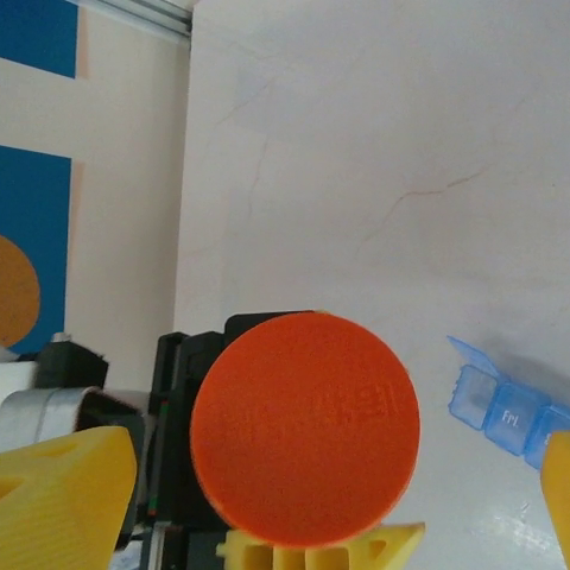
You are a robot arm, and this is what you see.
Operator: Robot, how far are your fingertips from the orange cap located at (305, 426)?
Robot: 0.008 m
